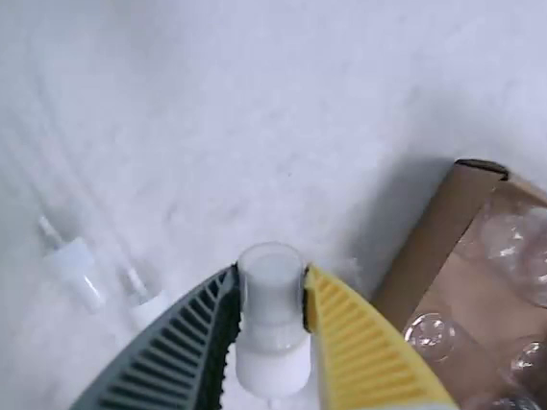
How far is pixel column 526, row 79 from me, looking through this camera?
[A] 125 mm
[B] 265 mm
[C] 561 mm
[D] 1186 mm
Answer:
B
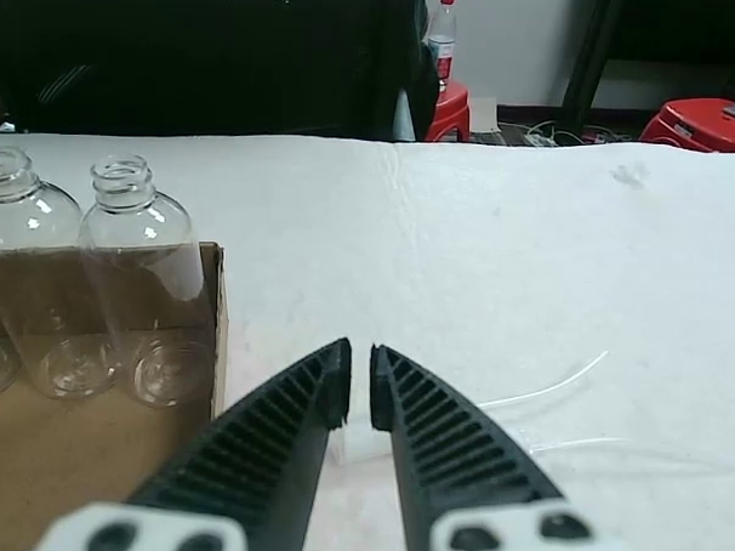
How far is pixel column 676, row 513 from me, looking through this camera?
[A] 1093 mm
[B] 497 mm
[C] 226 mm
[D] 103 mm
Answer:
C
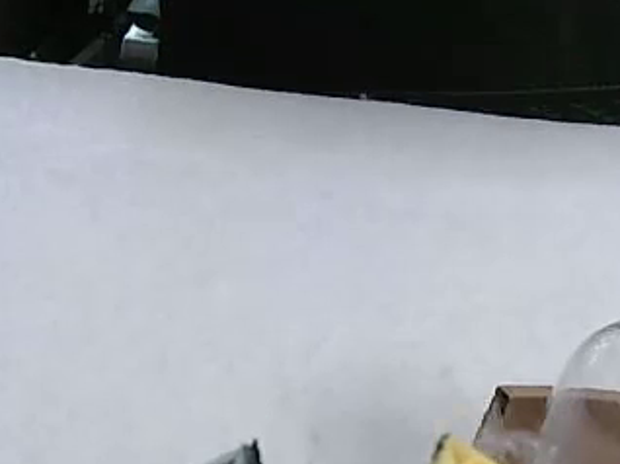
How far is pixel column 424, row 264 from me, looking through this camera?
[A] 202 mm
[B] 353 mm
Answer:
B
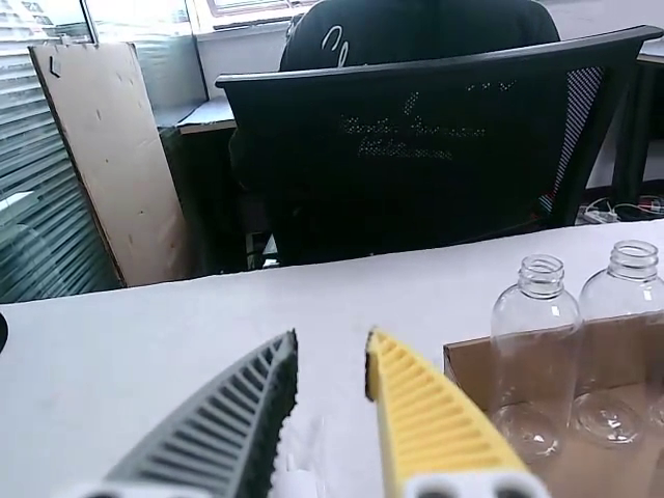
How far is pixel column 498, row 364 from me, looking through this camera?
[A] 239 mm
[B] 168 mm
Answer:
A
